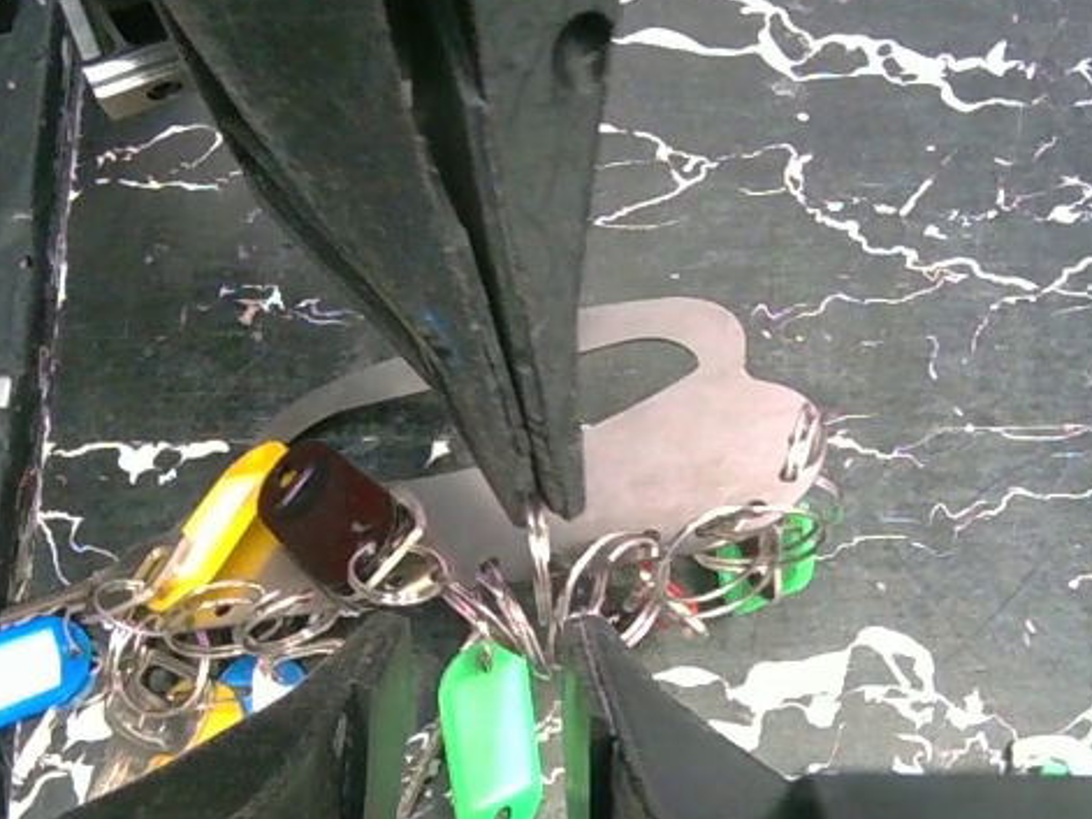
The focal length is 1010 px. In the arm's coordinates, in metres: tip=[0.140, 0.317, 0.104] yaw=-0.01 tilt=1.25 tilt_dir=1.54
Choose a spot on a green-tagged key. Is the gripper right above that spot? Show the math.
Green-tagged key: pixel (485, 704)
Spot straight below the gripper: (469, 710)
Gap right in the picture ≈ 0.003 m
Gap up in the picture ≈ 0.001 m
Picture right, in the arm's axes = (cos(yaw), sin(yaw)) = (cos(-0.01), sin(-0.01)) = (1.000, -0.010)
Picture up, in the arm's axes = (-sin(yaw), cos(yaw)) = (0.010, 1.000)
Move = gap right × picture right + gap up × picture up = 0.003 × (1.000, -0.010) + 0.001 × (0.010, 1.000) = (0.003, 0.001) m
Goal = tip + move = (0.140, 0.317) + (0.003, 0.001) = (0.143, 0.318) m
Length of the move = √(0.003² + 0.001²) = 0.003 m
Lined up (within 0.02 m)? 0.003 < 0.02, so yes
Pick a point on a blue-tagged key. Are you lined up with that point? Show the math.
Blue-tagged key: pixel (8, 673)
Spot straight below the gripper: (469, 710)
Gap right in the picture ≈ -0.102 m
Gap up in the picture ≈ 0.011 m
Picture right, in the arm's axes = (cos(yaw), sin(yaw)) = (cos(-0.01), sin(-0.01)) = (1.000, -0.010)
Picture up, in the arm's axes = (-sin(yaw), cos(yaw)) = (0.010, 1.000)
Move = gap right × picture right + gap up × picture up = -0.102 × (1.000, -0.010) + 0.011 × (0.010, 1.000) = (-0.102, 0.012) m
Goal = tip + move = (0.140, 0.317) + (-0.102, 0.012) = (0.038, 0.329) m
Length of the move = √((-0.102)² + 0.012²) = 0.103 m
Lined up (within 0.02 m)? 0.103 ≥ 0.02, so no
